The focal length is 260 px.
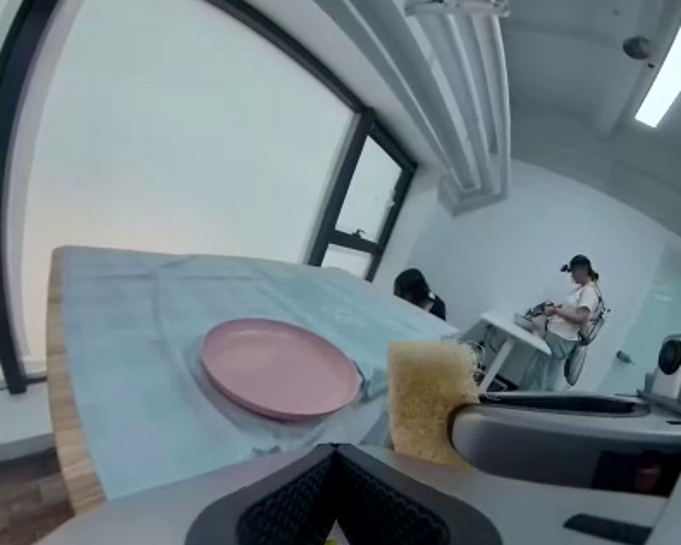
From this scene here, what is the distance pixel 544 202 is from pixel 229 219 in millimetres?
2972

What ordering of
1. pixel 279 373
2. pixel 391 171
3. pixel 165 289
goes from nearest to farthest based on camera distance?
pixel 279 373 → pixel 165 289 → pixel 391 171

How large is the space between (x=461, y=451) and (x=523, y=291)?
9.776ft

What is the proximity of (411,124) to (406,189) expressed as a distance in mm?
763

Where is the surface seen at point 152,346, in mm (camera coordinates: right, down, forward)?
(-279, 101, 320)

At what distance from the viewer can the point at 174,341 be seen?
35.3 centimetres

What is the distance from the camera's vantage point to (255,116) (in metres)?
1.159

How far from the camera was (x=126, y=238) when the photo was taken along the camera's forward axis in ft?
2.982

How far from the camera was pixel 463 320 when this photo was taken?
269.4 centimetres

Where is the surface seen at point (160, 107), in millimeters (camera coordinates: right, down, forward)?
(-688, -674, 833)

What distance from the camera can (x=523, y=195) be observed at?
8.155 feet

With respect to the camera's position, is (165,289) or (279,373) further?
(165,289)

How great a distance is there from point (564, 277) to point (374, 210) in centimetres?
207.8

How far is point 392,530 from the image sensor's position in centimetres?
5.6

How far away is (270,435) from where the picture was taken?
256 millimetres

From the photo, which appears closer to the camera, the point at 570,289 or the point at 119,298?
the point at 119,298

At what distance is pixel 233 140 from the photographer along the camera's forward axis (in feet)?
3.697
